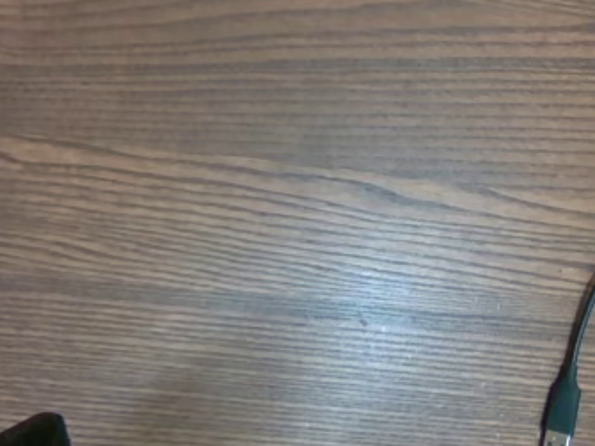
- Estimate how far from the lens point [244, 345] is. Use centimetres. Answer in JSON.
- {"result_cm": 29.2}
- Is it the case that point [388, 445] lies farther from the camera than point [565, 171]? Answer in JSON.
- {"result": false}
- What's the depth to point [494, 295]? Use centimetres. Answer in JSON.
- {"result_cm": 30.2}
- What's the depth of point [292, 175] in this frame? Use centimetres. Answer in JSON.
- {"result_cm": 31.7}
